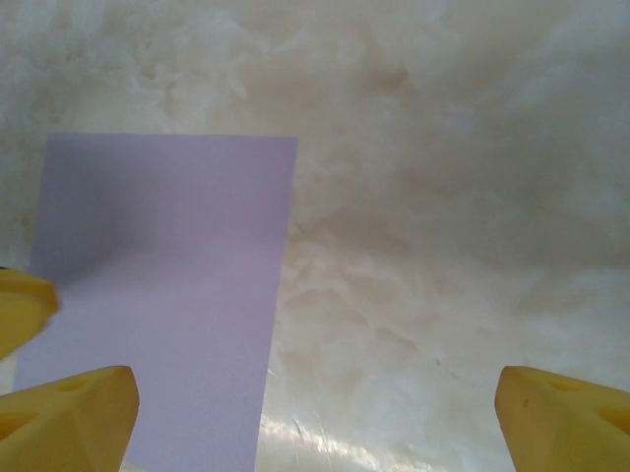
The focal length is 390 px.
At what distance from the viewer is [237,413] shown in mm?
200

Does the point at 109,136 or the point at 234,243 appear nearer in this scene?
the point at 234,243

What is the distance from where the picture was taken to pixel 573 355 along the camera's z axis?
14.6 centimetres

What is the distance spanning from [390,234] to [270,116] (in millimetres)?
89

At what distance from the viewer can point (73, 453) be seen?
0.232 feet

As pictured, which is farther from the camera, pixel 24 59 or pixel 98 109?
pixel 24 59

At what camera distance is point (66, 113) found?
26.4 centimetres

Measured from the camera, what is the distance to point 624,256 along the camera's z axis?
14.2 cm

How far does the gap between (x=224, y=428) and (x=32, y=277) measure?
4.90 inches

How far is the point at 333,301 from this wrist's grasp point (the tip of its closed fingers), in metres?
0.091

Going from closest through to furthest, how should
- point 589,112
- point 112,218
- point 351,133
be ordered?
point 589,112 → point 351,133 → point 112,218

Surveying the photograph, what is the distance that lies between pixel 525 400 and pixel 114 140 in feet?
0.843

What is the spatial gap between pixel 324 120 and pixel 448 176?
0.216ft

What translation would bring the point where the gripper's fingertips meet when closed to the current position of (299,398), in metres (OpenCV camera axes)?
(-0.008, 0.042, 0.094)

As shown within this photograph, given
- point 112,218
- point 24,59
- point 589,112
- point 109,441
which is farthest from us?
point 24,59

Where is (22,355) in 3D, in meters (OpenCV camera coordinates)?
(-0.205, 0.081, 0.268)

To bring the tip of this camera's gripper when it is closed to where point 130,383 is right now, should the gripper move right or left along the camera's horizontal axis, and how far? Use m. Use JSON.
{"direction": "left", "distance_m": 0.045}

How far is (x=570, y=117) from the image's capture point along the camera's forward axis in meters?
0.151

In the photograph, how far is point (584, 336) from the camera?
14.5cm

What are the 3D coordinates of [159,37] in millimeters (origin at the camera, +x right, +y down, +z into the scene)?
(-95, -124, 235)

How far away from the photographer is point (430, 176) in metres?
0.170

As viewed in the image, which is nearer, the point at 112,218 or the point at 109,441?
the point at 109,441

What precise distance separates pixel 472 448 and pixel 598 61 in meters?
0.162

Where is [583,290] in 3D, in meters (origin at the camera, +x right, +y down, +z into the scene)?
(0.102, 0.019, 0.146)

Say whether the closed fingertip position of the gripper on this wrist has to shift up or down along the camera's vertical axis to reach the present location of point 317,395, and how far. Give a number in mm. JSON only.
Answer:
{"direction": "down", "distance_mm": 39}

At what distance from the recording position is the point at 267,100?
204 millimetres
